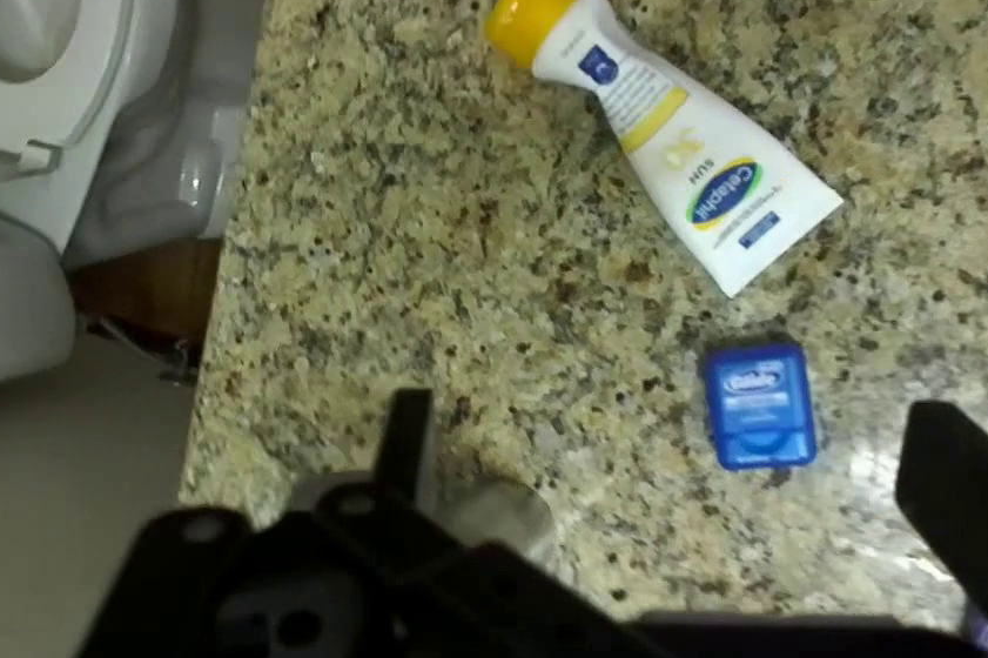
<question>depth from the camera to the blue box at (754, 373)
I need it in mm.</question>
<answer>Around 359 mm</answer>
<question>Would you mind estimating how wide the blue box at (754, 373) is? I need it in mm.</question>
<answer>Around 41 mm</answer>
